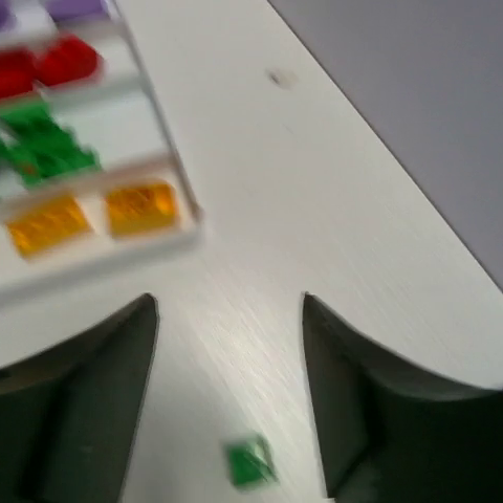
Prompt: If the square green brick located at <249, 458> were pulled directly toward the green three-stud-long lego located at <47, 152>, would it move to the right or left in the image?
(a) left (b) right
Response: (a) left

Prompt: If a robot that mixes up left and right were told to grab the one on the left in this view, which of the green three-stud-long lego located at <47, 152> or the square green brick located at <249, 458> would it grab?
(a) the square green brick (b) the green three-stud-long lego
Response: (a) the square green brick

